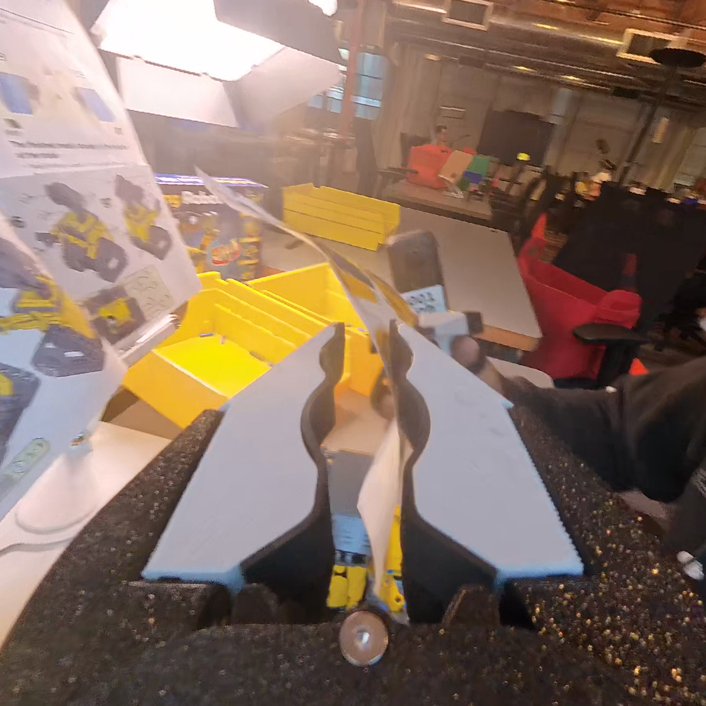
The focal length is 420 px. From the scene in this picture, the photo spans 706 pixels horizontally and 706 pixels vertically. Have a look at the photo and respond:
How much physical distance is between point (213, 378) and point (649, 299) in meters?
1.263

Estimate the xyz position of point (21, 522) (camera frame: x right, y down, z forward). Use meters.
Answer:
(-0.276, 0.145, 0.367)

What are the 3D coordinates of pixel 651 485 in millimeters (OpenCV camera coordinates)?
(332, 148, 439)

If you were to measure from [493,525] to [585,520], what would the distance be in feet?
0.052

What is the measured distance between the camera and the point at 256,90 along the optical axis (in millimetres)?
712

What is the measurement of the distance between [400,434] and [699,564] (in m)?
0.315

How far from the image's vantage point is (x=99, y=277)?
337 millimetres

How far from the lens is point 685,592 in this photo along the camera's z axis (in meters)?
0.056

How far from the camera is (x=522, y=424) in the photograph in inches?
3.51

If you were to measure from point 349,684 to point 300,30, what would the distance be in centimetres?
61.4

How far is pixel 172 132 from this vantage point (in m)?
0.674

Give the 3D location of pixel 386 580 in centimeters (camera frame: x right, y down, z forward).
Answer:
(2.4, 15.2, 27.1)

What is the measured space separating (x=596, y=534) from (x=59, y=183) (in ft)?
1.266

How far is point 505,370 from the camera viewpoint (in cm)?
75.9

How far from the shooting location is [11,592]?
1.067 ft

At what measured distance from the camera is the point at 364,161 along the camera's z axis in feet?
10.236

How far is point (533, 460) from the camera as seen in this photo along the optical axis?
0.262 ft

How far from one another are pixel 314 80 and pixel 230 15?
200mm
